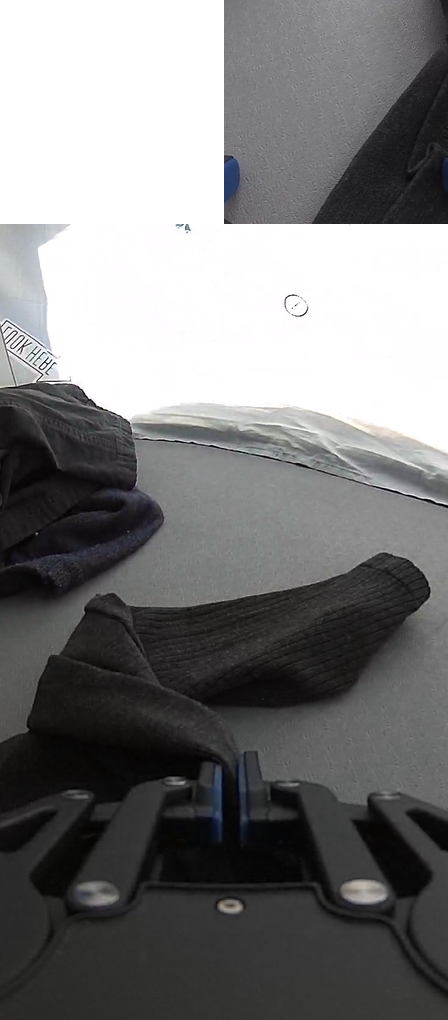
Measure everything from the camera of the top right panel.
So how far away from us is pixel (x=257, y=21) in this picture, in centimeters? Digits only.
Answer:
19.0
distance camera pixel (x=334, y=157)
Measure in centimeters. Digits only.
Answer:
16.2
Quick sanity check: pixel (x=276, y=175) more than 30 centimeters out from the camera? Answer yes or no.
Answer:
No
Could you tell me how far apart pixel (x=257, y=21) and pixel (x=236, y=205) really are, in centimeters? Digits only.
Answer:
11.4
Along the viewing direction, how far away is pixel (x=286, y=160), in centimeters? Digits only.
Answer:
16.0
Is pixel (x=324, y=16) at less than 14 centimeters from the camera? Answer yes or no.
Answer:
No
